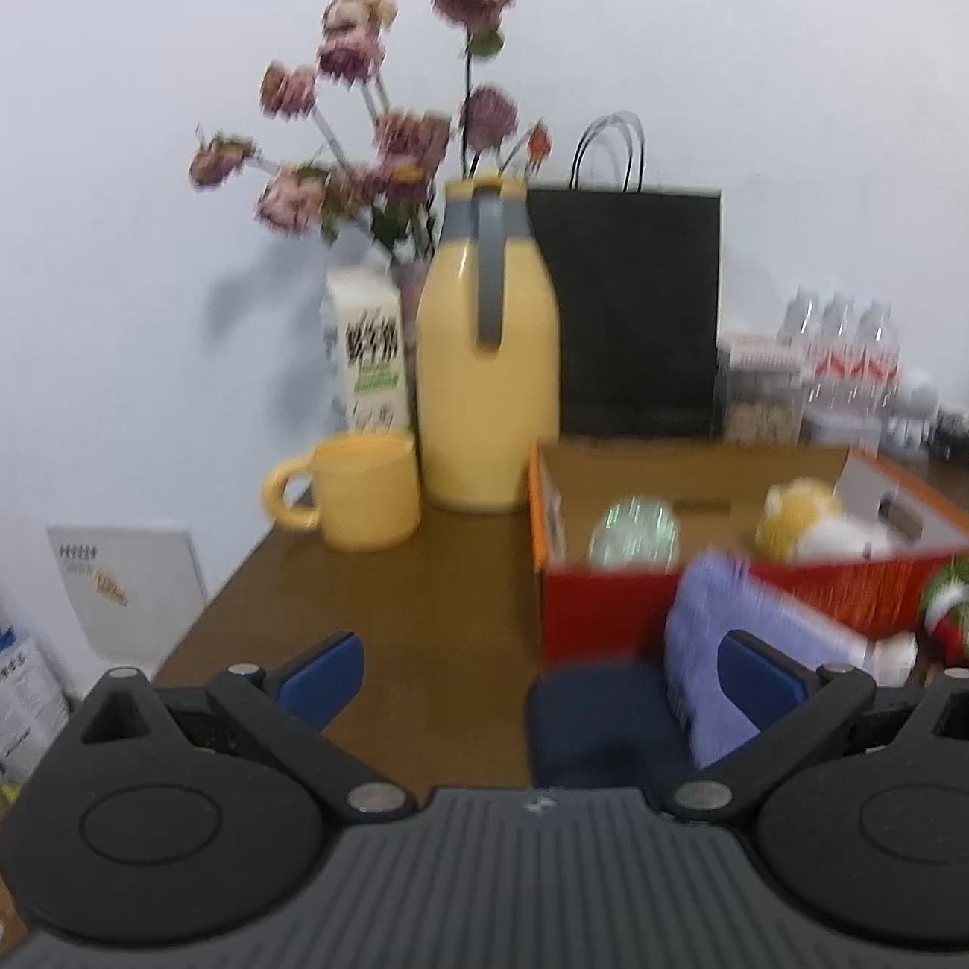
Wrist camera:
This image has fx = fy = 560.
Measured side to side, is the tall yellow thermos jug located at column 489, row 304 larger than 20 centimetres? No
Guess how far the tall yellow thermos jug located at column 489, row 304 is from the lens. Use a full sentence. Relative to the camera, the tall yellow thermos jug located at column 489, row 304 sits at a depth of 43.0 centimetres.
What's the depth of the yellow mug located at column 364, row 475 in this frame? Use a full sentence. The range from the camera to the yellow mug located at column 364, row 475 is 43.5 centimetres.
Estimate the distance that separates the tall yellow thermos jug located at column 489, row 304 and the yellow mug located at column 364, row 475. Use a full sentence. The vector from the tall yellow thermos jug located at column 489, row 304 to the yellow mug located at column 364, row 475 has a length of 17.1 centimetres.
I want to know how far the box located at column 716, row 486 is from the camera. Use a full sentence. From the lens, the box located at column 716, row 486 is about 51.7 centimetres away.
